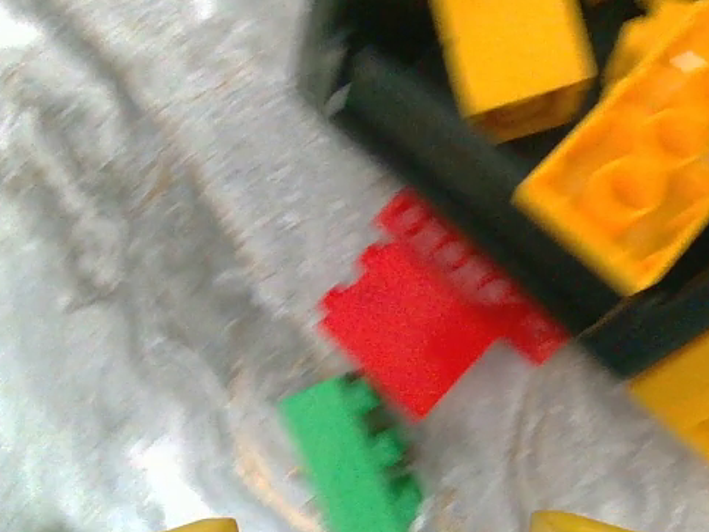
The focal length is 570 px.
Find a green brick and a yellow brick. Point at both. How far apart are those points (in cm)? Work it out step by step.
Green brick: at (352, 446), depth ≈ 15.4 cm
Yellow brick: at (511, 28), depth ≈ 14.6 cm
Gap in the image plane ≈ 11.6 cm
Depth gap = 15.4 - 14.6 = 0.8 cm
Distance = sqrt(gap in the image plane^2 + depth gap^2) = sqrt(11.6^2 + 0.8^2) = 11.6 cm
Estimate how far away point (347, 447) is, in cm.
15.4
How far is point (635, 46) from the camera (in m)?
0.143
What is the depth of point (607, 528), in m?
0.083
